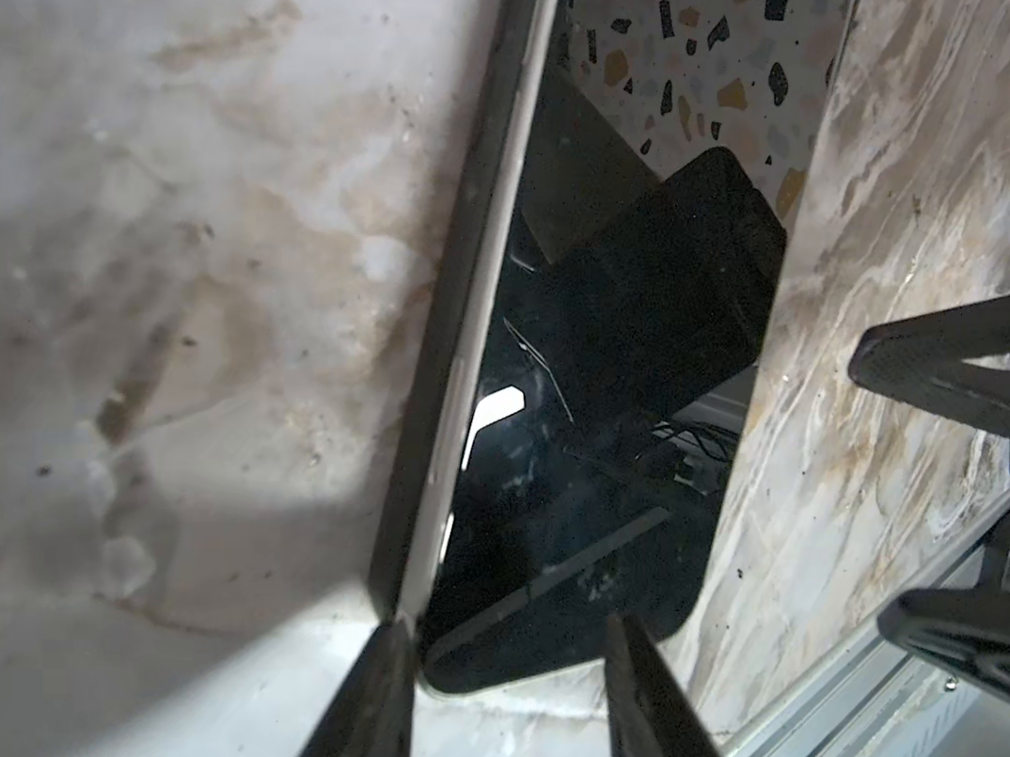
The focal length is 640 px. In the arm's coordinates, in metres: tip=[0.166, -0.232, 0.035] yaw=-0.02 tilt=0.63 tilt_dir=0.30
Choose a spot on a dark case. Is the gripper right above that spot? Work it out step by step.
Dark case: at (481, 215)
Spot straight below the gripper: (441, 588)
Offset right in the picture ≈ 0.012 m
Offset up in the picture ≈ 0.058 m
Picture right, in the arm's axes = (cos(yaw), sin(yaw)) = (cos(-0.02), sin(-0.02)) = (1.000, -0.020)
Picture up, in the arm's axes = (-sin(yaw), cos(yaw)) = (0.020, 1.000)
Move = offset right * picture right + offset up * picture up = 0.012 * (1.000, -0.020) + 0.058 * (0.020, 1.000) = (0.013, 0.058) m
Target = tip + move = (0.166, -0.232) + (0.013, 0.058) = (0.179, -0.174) m
Distance to move = sqrt(0.013^2 + 0.058^2) = 0.059 m
Lined up (within 0.02 m)? 0.059 >= 0.02, so no
